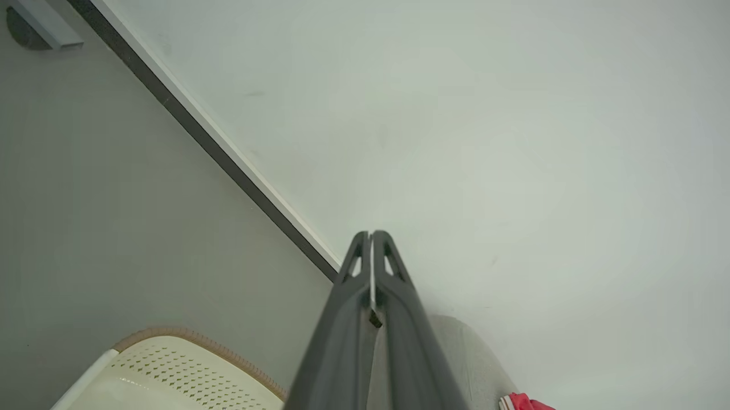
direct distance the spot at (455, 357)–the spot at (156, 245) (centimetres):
60.7
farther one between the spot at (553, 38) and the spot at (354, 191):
spot at (354, 191)
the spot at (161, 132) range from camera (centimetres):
55.4
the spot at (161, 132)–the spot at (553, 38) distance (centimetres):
73.4
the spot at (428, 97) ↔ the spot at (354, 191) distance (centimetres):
25.2
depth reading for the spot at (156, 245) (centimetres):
46.8
